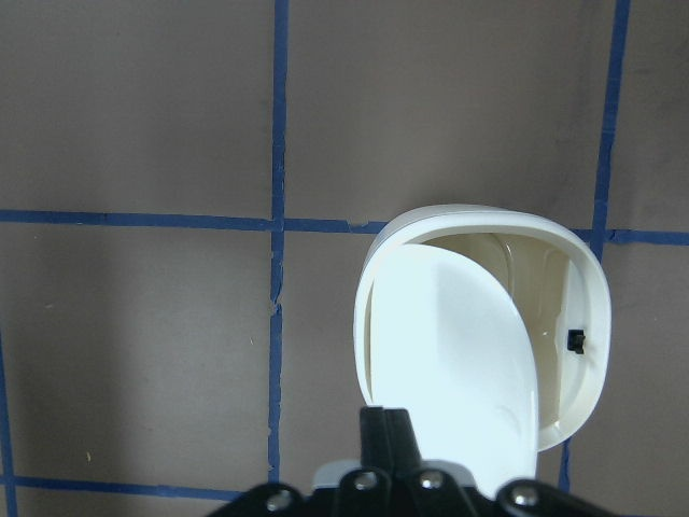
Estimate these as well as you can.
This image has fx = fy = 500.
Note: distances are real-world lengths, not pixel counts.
**Between point (566, 221) and point (157, 269), how far is it? Answer in a sentence.**
The direct distance between point (157, 269) and point (566, 221) works out to 31.9 centimeters.

**Estimate depth: point (511, 205). Tell me briefly.**
The distance from the camera to point (511, 205) is 37.4 centimeters.

**Is point (375, 346) or is point (157, 269) the farther one from the camera? Answer in a sentence.**
Ranking point (375, 346) and point (157, 269) by depth, the farther comes out as point (157, 269).

